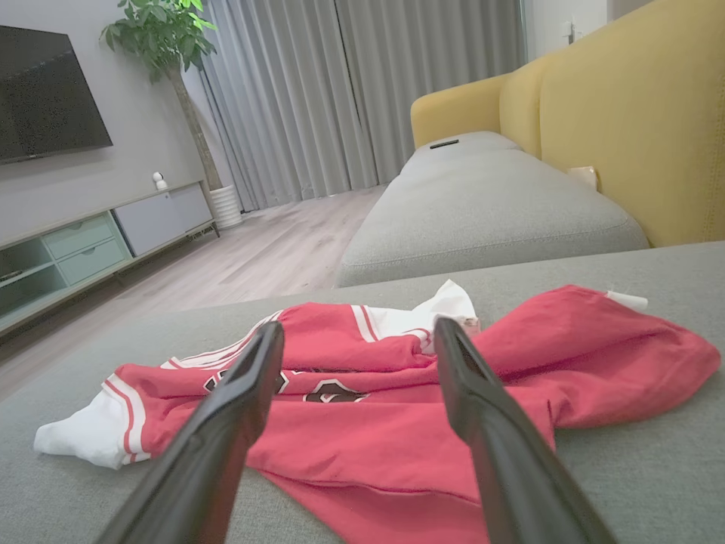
When you look at this picture and think about how far things are from the camera, which would you say is nearer, the point at column 541, row 410 or the point at column 121, row 57? point at column 541, row 410
Locate the curtains with one point. If it isn't there, say 'n/a'. column 323, row 91
